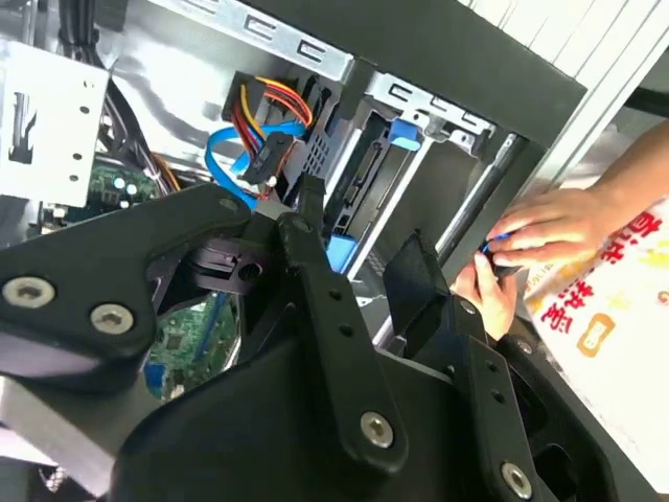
Prompt: Guess how far the point at (203,88) is from the lens.
Response: 31.8 cm, roughly.

Prompt: Would the point at (36,275) be farther from the viewpoint than the point at (138,37)? (Y/N)
Response: N

Prompt: What is the distance between the camera and the point at (648,414)?
Response: Approximately 56.2 cm.

Prompt: Which one is farther, camera-wise: the point at (417,22) or the point at (157,33)?
Response: The point at (157,33), by depth.

Prompt: Compute the depth of the point at (405,31) in camera coordinates.
Response: The point at (405,31) sits about 17.2 cm away.

Prompt: What distance separates the point at (405,31) from the point at (157,33)?
Response: I get 19.9 cm.

Prompt: I want to know how far the point at (203,88) is from the point at (417,22).
Response: ~20.1 cm

